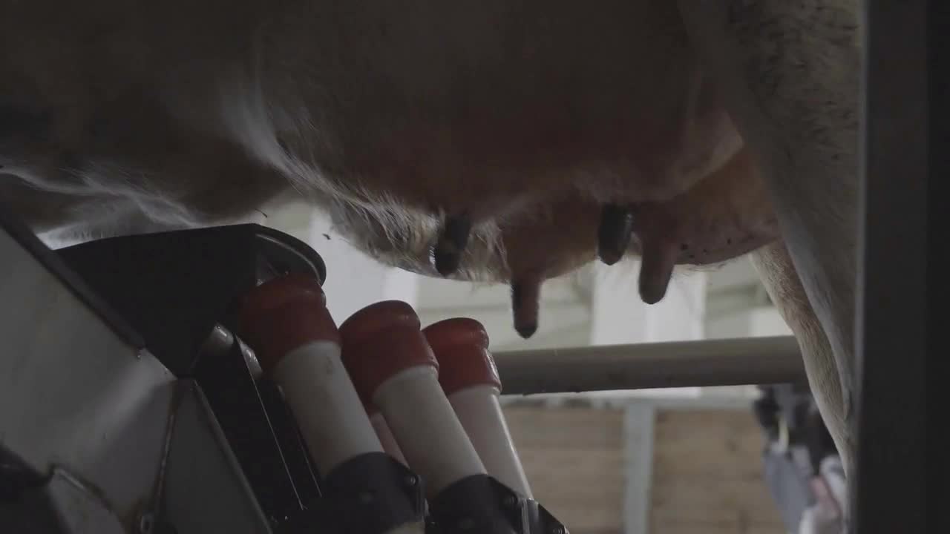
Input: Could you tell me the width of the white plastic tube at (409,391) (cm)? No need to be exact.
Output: 5 cm
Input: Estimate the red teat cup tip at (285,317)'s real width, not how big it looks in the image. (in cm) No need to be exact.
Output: 7 cm
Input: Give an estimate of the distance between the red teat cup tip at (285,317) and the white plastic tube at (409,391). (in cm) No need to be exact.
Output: 10 cm
